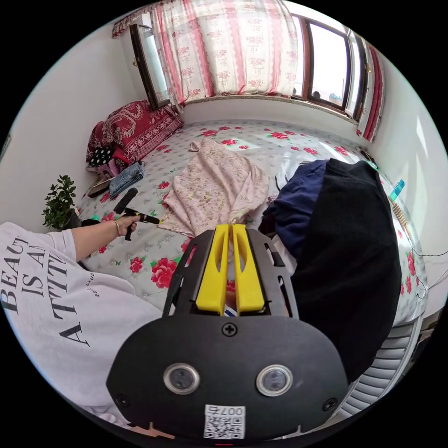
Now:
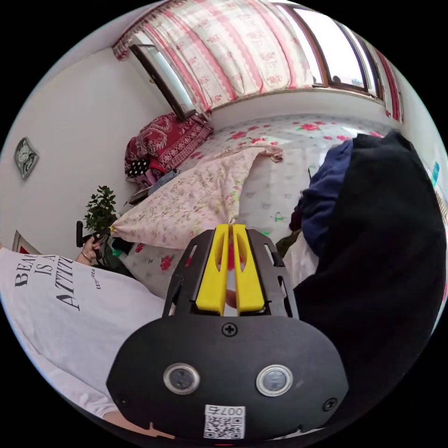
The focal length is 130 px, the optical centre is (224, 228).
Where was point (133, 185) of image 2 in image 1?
[93, 175]
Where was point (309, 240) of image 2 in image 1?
[287, 244]
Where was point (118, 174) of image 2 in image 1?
[79, 162]
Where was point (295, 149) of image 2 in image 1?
[264, 156]
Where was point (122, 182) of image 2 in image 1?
[82, 171]
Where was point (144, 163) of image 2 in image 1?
[108, 152]
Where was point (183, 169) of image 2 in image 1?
[149, 161]
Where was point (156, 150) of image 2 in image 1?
[122, 139]
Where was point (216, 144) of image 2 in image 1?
[185, 139]
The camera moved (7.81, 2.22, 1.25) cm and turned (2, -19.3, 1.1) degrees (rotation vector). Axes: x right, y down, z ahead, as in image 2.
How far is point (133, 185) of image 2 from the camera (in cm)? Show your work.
Match in image 1: (93, 175)
Lens distortion: too large to triangulate
Depth: about 148.2 cm
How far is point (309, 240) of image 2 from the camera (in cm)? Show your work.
Match in image 1: (287, 244)
Lens distortion: too large to triangulate
Depth: about 19.8 cm
